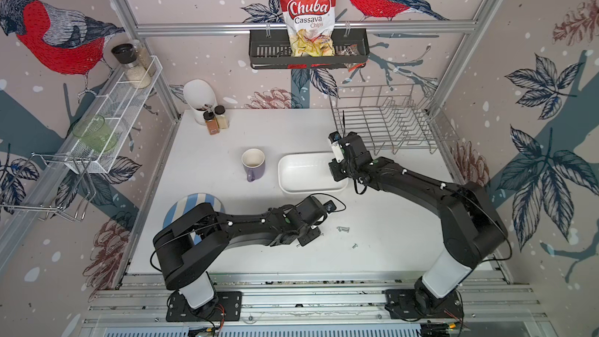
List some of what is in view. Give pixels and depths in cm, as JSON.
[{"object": "white storage box", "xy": [299, 172], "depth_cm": 103.4}, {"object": "blue striped plate", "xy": [185, 204], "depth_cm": 95.0}, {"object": "metal dish rack", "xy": [396, 119], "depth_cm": 112.9}, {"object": "orange spice bottle", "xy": [213, 127], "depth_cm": 113.0}, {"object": "black lid spice jar", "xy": [126, 54], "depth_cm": 79.9}, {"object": "purple mug", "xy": [253, 159], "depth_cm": 98.8}]
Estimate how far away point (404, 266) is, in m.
0.82
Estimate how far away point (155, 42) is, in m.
1.01
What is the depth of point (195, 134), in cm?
117.8
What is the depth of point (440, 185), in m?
0.53
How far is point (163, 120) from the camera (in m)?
1.20
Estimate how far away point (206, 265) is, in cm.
46.2
